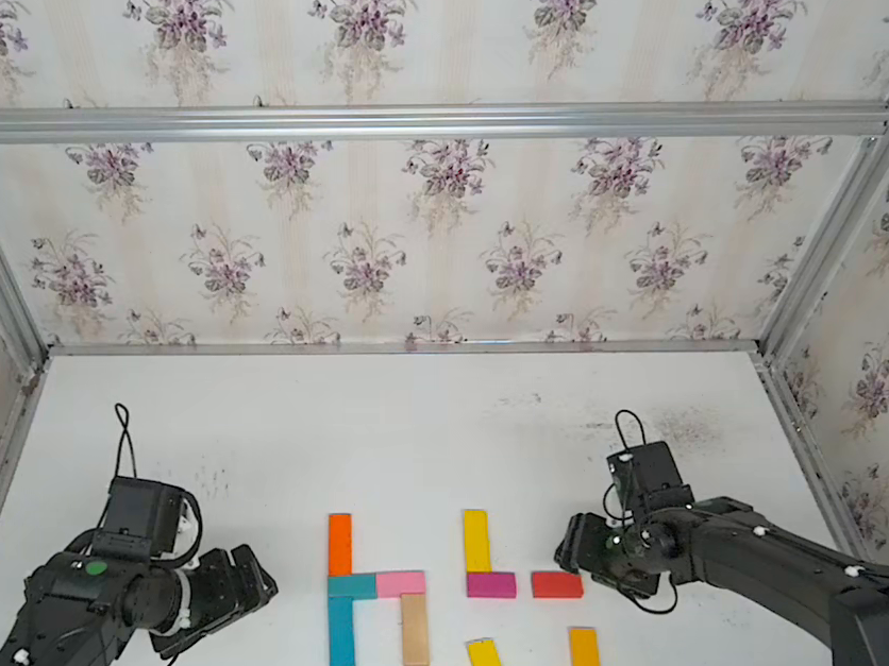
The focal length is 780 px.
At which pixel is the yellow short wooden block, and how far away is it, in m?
(477, 529), 1.008 m
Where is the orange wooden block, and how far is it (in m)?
(340, 525), 1.009 m
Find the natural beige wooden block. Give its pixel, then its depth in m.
(415, 610), 0.939 m
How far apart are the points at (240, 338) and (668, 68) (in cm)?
71.6
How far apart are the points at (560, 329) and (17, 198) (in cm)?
82.4
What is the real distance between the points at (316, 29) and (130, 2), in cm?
21.0
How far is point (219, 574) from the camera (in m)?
0.74
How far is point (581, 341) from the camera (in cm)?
127.1
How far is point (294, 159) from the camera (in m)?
1.03
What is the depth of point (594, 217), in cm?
111.2
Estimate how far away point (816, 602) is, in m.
0.53
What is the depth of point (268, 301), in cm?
120.6
